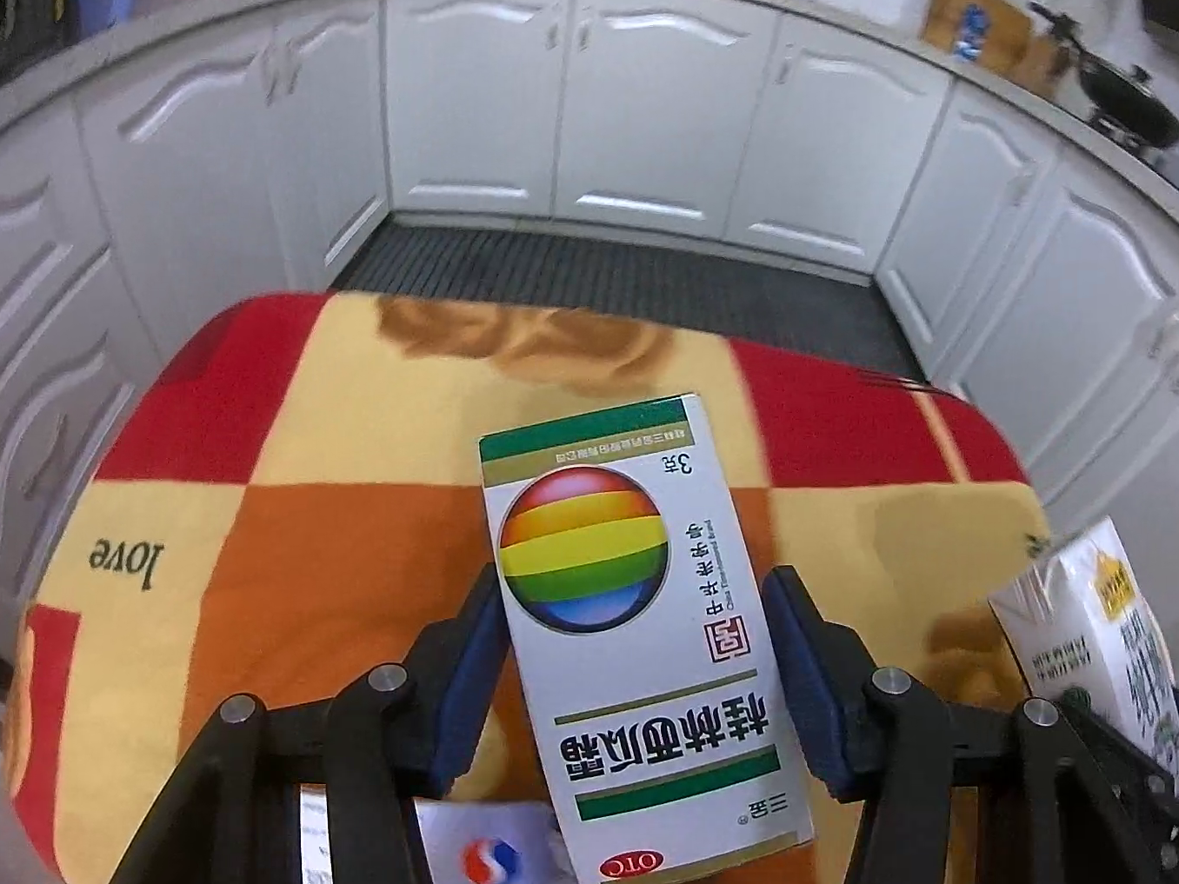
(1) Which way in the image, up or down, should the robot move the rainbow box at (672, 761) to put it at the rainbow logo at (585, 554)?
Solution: up
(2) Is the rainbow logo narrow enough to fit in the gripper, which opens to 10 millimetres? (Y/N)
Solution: N
